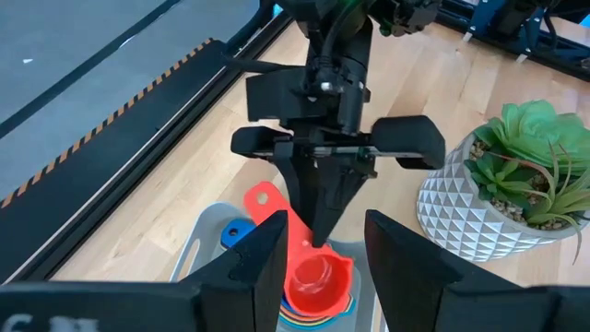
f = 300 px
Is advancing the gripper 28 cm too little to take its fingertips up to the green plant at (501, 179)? no
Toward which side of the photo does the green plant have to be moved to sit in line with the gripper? left
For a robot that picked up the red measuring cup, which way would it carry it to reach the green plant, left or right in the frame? right
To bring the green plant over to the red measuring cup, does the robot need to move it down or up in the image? down
